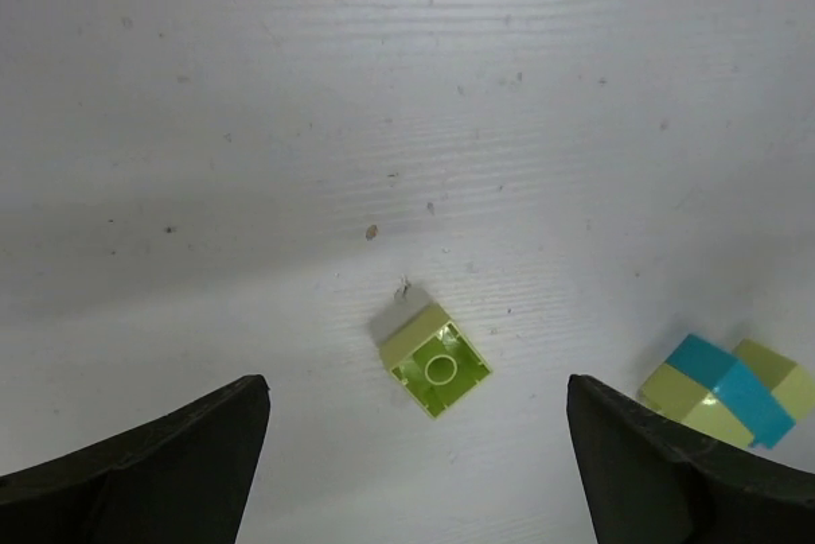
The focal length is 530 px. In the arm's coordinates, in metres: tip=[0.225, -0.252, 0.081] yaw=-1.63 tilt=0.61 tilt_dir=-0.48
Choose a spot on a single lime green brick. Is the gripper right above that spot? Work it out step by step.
Single lime green brick: at (439, 358)
Where the gripper would land: (372, 314)
Gap right in the picture ≈ 0.022 m
Gap up in the picture ≈ -0.016 m
Picture right, in the arm's axes = (cos(yaw), sin(yaw)) = (cos(-1.63), sin(-1.63)) = (-0.059, -0.998)
Picture up, in the arm's axes = (-sin(yaw), cos(yaw)) = (0.998, -0.059)
Move = gap right * picture right + gap up * picture up = 0.022 * (-0.059, -0.998) + (-0.016) * (0.998, -0.059) = (-0.017, -0.021) m
Target = tip + move = (0.225, -0.252) + (-0.017, -0.021) = (0.208, -0.273) m
Distance to move = sqrt((-0.017)^2 + (-0.021)^2) = 0.027 m
Lined up (within 0.02 m)? 0.027 >= 0.02, so no
